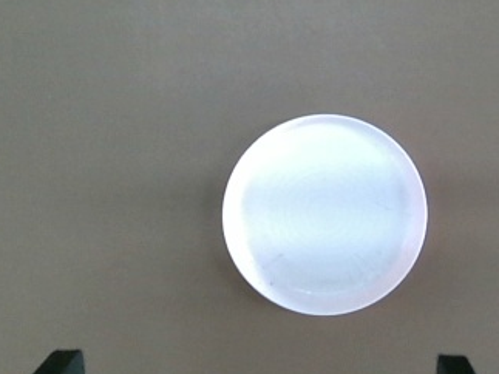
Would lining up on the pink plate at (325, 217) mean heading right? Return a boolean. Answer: true
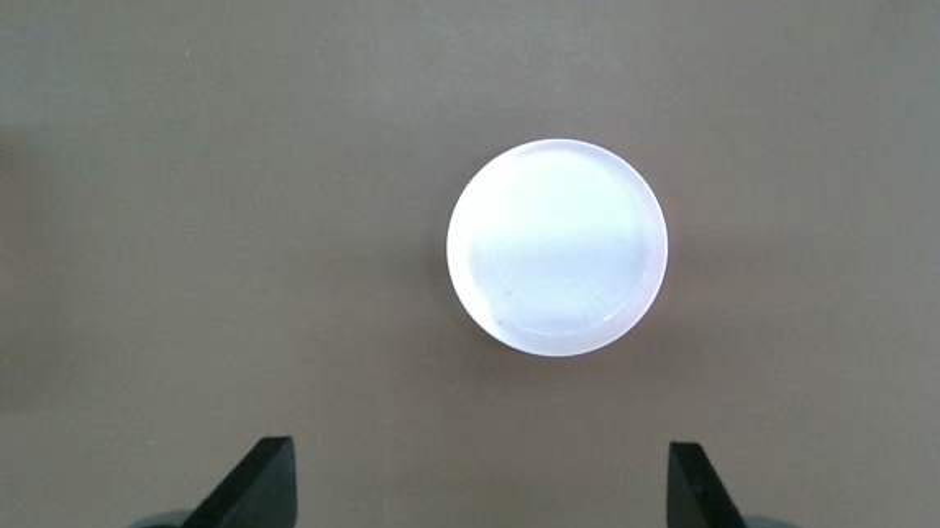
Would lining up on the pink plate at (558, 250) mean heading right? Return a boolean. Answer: true
